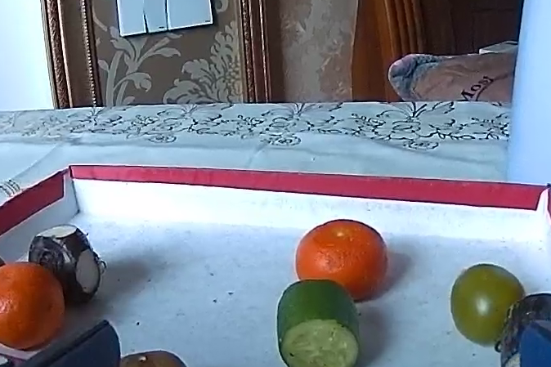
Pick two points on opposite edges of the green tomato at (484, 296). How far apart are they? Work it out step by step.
True span ≈ 3.3 cm
Endpoints: (462, 335), (500, 268)
Span in the image = √((500 − 462)² + (335 − 268)²) = 77 px
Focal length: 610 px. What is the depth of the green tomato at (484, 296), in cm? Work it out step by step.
Depth = focal length × true span / span in the image = 610 × 3.3 / 77 = 26.1 cm
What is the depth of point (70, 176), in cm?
39.4
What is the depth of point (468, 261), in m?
0.320
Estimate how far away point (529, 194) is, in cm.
33.3
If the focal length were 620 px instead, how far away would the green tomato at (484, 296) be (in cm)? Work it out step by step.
Depth = focal length × true span / span in the image = 620 × 3.3 / 77 = 26.6 cm
